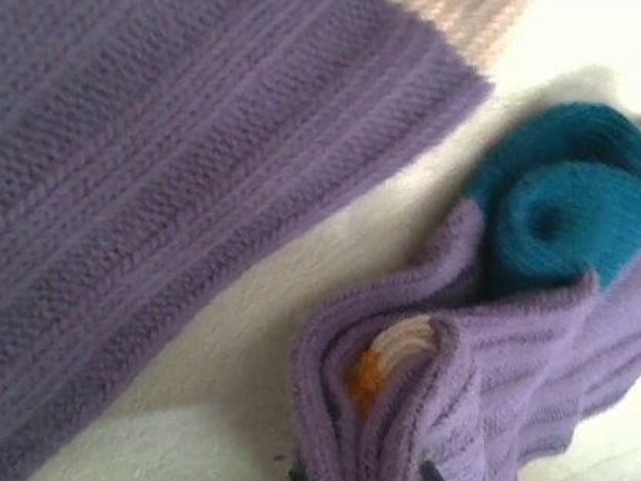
Q1. How far from the camera would you say the point at 595,387 is? Answer in a sentence.
A1. The estimated depth of the point at 595,387 from the camera is 15.9 cm.

Q2. How far from the camera would you say the bunched sock at 589,350 is? Answer in a sentence.
A2. The estimated depth of the bunched sock at 589,350 from the camera is 14.5 cm.

Q3. How far from the camera would you say the point at 179,139 is? Answer in a sentence.
A3. The estimated depth of the point at 179,139 from the camera is 6.5 cm.

